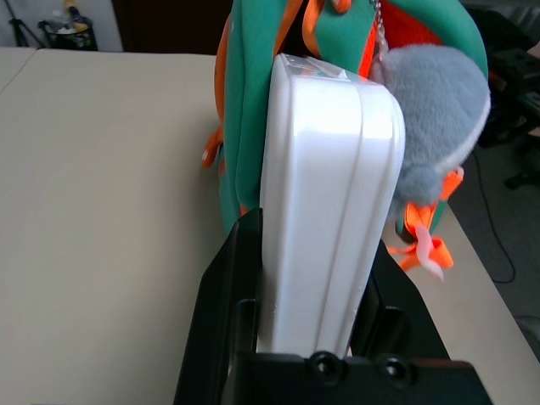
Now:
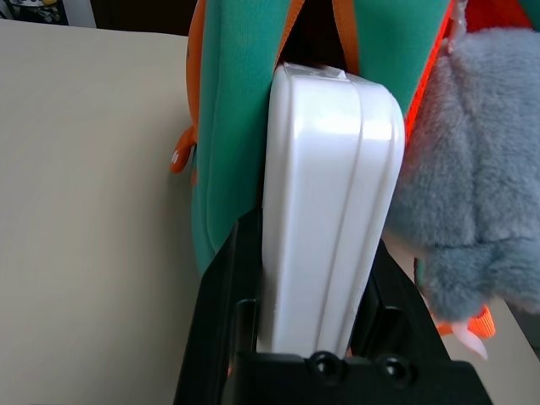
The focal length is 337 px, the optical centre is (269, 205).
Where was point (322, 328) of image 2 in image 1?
moved
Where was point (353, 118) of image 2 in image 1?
moved
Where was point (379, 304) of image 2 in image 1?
on the gripper
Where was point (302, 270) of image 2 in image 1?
moved
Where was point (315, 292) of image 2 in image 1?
moved
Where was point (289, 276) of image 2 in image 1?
moved
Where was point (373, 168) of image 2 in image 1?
moved
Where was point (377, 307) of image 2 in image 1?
on the gripper
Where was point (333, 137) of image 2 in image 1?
moved
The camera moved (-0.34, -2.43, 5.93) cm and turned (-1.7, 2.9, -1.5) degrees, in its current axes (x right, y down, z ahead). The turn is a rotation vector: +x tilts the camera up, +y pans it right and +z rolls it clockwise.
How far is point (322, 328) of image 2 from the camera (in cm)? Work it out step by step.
Same point in image 1: it moved, so can't triangulate
Depth: about 9.6 cm
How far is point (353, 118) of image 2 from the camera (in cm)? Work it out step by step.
Same point in image 1: it moved, so can't triangulate
Depth: about 7.3 cm
